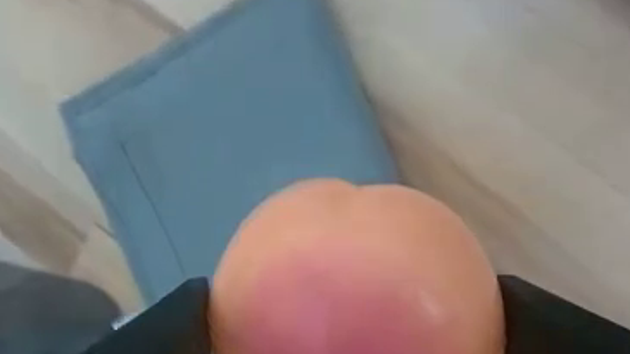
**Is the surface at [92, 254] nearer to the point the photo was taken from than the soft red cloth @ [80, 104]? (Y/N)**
I don't see the soft red cloth anywhere in the frame.

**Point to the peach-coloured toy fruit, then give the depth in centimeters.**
[359, 341], 8.2 centimeters

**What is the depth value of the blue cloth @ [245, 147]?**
About 20.1 centimeters.

